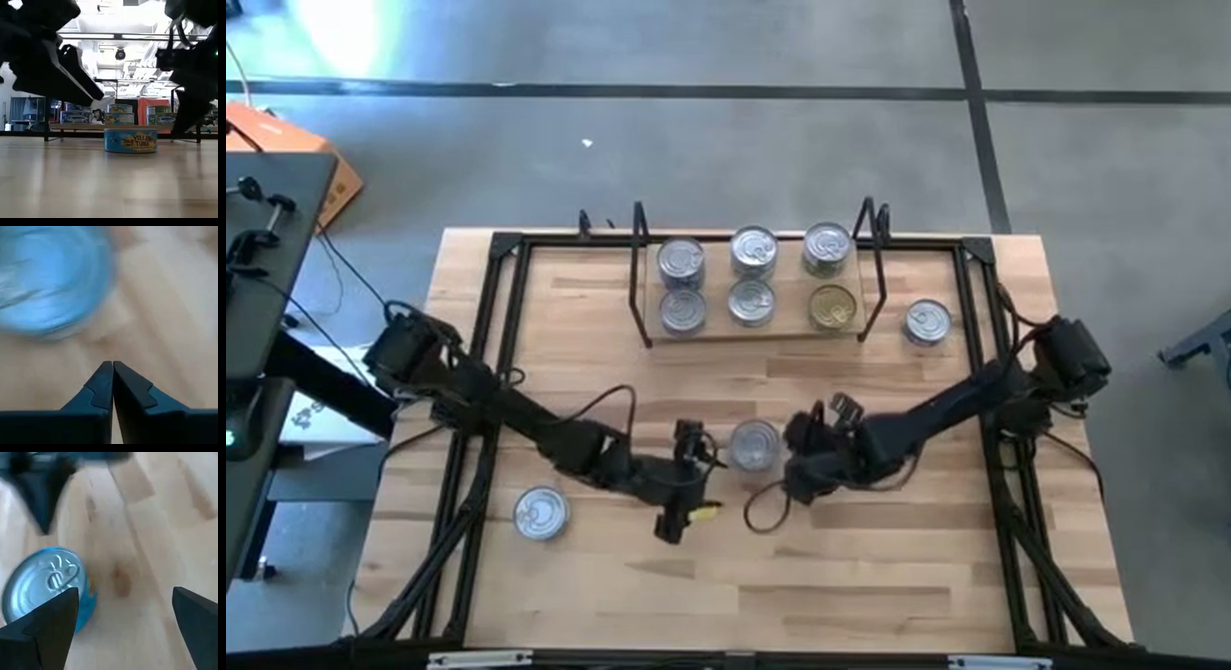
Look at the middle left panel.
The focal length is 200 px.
In this picture, how far from the camera is the blurred tin at column 34, row 280? Roughly is fine. Answer in a sentence.

The camera is 13 centimetres from the blurred tin at column 34, row 280.

does the spot at column 152, row 271 exceed 10 centimetres in distance from the camera
(Y/N)

Y

Compare the depth of the spot at column 74, row 344 and the spot at column 207, row 283. Which is farther? Tell me briefly.

Farther: the spot at column 207, row 283

What depth would a depth sensor at the camera report for the spot at column 185, row 360? Roughly is fine. Tell me briefly.

Close to 15 centimetres.

